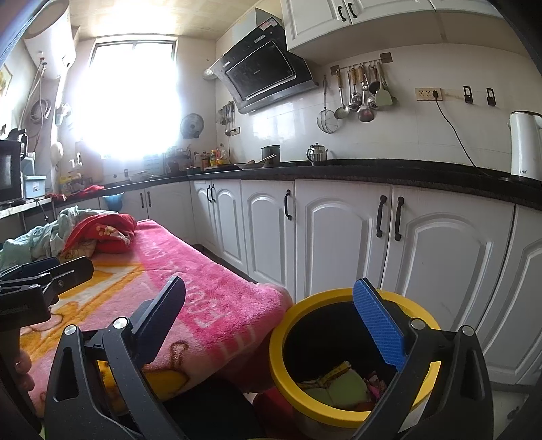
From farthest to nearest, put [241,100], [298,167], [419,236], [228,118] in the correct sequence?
[228,118]
[241,100]
[298,167]
[419,236]

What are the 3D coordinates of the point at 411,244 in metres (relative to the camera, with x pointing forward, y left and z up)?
(0.498, -0.409, -0.065)

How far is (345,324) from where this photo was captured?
360mm

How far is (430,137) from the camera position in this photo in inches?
29.55

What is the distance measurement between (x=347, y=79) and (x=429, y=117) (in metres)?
0.56

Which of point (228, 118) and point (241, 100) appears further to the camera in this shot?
point (228, 118)

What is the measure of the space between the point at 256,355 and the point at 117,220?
517 millimetres

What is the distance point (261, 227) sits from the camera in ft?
3.46

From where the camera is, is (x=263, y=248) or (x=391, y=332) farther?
(x=263, y=248)

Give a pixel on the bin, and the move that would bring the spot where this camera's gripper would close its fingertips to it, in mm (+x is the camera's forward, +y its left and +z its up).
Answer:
[352,358], offset (232, -182, -266)

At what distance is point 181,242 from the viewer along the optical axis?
0.55 m

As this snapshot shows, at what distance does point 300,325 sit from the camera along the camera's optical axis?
32.5cm

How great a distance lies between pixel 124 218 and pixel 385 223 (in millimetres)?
784

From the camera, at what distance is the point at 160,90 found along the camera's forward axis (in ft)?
5.98

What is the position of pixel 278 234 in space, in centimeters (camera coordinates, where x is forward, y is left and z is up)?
(95.5, -4.3, -5.4)

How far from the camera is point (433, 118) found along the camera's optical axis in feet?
2.30

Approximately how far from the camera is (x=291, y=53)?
1.02 meters

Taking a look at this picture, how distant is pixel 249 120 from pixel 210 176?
827mm
